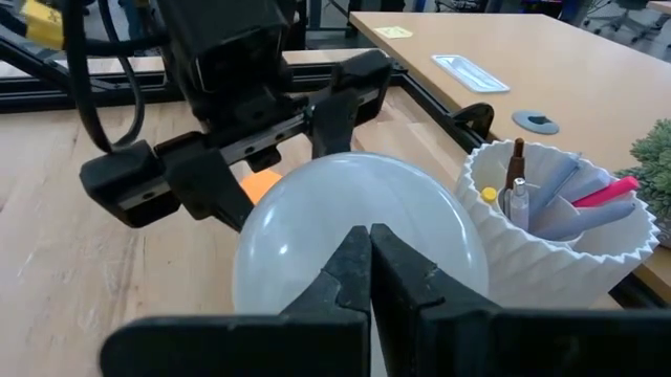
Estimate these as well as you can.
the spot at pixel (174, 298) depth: 27 cm
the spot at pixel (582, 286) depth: 20 cm
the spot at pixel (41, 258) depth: 29 cm
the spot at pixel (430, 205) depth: 12 cm
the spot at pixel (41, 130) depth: 43 cm
